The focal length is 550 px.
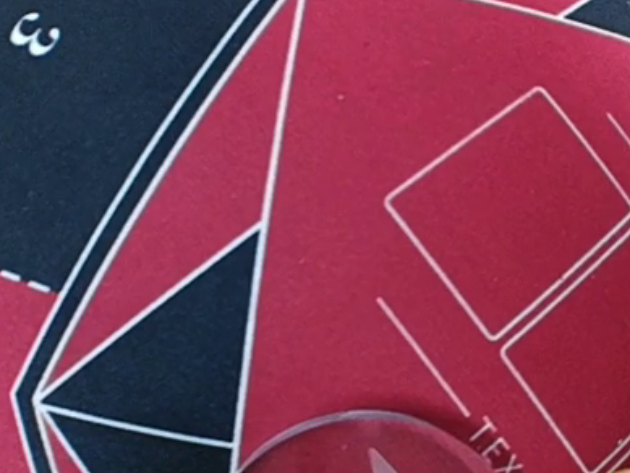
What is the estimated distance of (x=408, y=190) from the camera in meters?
0.107

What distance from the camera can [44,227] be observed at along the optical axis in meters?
0.105

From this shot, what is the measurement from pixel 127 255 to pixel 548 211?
85 mm

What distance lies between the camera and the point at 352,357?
0.101m

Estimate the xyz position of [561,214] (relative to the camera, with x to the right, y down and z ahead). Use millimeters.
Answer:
(51, -5, 106)

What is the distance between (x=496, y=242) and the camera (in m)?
0.105

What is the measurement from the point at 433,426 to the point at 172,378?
50 millimetres

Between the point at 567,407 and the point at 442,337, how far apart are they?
0.031 meters

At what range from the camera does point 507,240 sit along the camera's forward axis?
10.5 cm

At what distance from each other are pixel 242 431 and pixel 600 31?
0.397 ft

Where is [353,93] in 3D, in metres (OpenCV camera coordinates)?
(0.008, -0.029, 0.110)

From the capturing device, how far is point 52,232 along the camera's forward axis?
10.4 centimetres

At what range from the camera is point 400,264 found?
0.341 ft

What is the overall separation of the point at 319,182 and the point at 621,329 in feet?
0.229

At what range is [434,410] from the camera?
0.099 metres

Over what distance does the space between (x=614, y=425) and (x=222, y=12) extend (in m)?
0.122

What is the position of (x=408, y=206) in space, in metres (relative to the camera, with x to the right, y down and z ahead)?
(0.018, -0.006, 0.106)

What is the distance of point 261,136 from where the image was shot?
0.108 m
